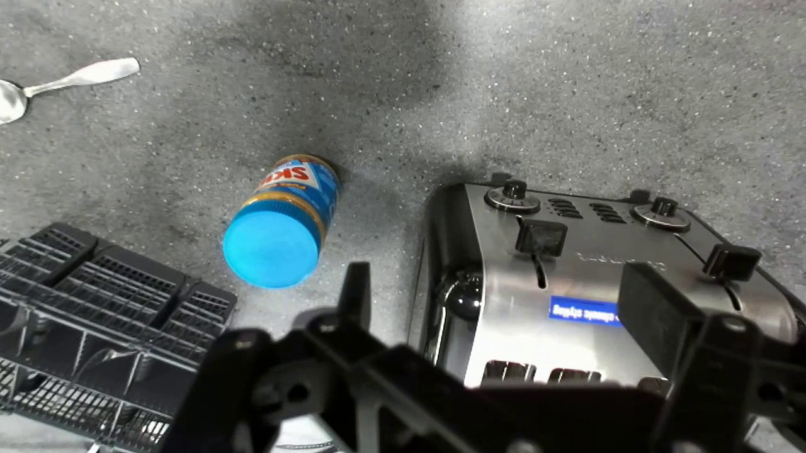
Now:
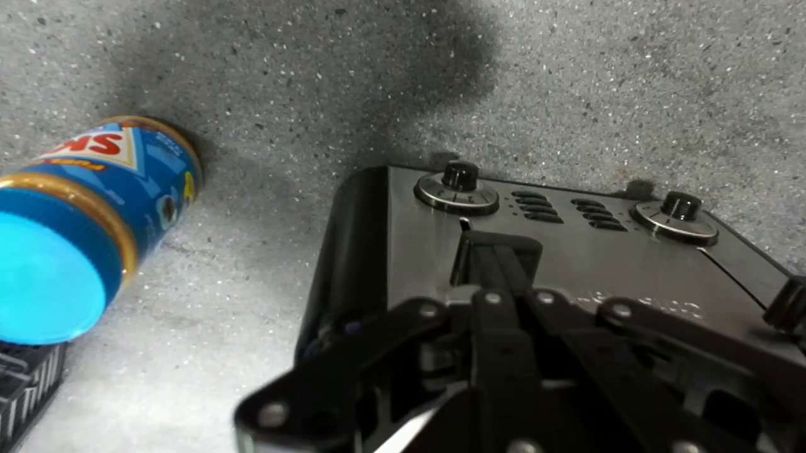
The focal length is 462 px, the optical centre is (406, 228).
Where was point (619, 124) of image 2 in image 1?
[622, 152]
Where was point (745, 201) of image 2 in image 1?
[718, 203]
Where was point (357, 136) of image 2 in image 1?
[443, 164]
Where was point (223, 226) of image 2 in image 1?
[349, 225]
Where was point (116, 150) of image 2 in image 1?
[306, 176]
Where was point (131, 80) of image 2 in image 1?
[302, 132]
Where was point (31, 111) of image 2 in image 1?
[238, 152]
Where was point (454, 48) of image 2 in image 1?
[508, 106]
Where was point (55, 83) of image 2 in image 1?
[255, 135]
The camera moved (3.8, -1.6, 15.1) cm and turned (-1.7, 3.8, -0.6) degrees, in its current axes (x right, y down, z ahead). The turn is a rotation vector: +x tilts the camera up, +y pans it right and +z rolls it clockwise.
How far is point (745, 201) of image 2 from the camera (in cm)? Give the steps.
Same point in image 1: (718, 203)
Lens distortion: small
Corrected for the turn = (718, 203) rotated by (1.7, -3.8, 0.6) degrees = (676, 194)
Parallax in x = 676 - 745 = -69 px
Pixels from centre = 676 - 406 = 270 px
Depth = (focal length · move right - pixels from centre · move ahead) / parallax = (462 · 3.8 - 270 · 15.1) / (-69) = (1755.6 - 4077) / (-69) = -2321.4 / (-69) = 33.6 cm
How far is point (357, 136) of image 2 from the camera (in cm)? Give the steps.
Same point in image 1: (443, 164)
Lens distortion: small
Corrected for the turn = (443, 164) rotated by (1.7, -3.8, 0.6) degrees = (413, 150)
Parallax in x = 413 - 357 = 56 px
Pixels from centre = 413 - 406 = 7 px
Depth = (focal length · move right - pixels from centre · move ahead) / parallax = (462 · 3.8 - 7 · 15.1) / 56 = (1755.6 - 105.7) / 56 = 1649.9 / 56 = 29.5 cm
